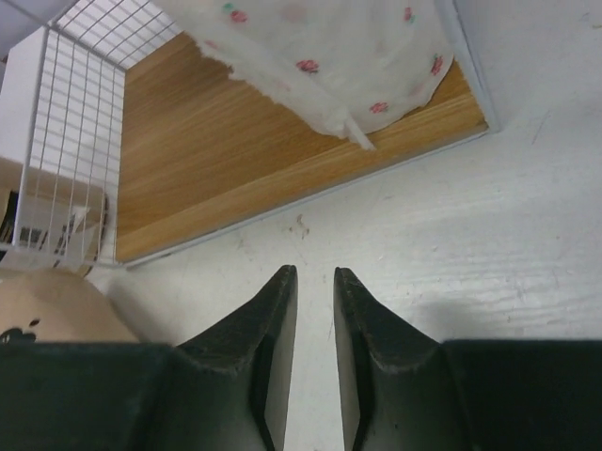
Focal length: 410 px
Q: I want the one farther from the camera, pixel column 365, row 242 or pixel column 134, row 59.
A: pixel column 134, row 59
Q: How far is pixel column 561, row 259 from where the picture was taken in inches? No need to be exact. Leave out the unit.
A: 7
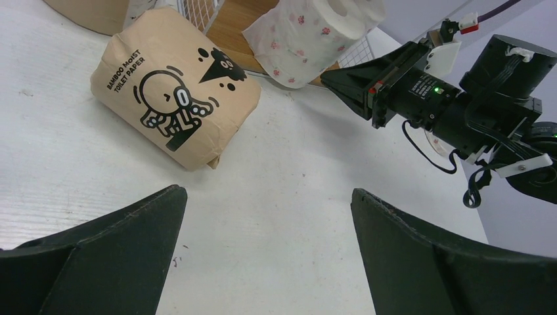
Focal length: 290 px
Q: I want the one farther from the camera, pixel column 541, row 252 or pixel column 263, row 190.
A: pixel column 541, row 252
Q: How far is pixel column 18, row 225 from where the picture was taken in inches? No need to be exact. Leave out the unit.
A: 8
